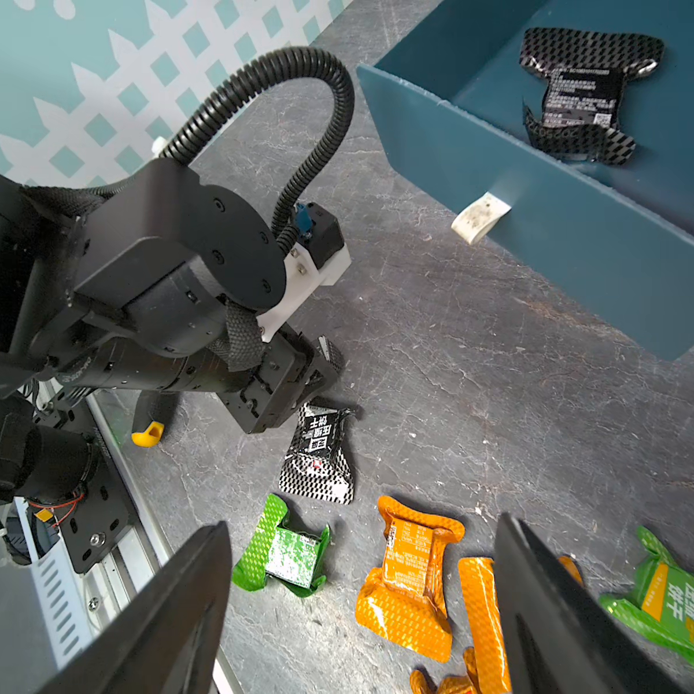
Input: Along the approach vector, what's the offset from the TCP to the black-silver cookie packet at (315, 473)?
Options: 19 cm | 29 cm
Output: 19 cm
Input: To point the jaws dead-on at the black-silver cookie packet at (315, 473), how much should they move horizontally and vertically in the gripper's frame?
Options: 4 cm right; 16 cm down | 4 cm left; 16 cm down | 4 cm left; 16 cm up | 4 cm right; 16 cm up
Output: 4 cm left; 16 cm down
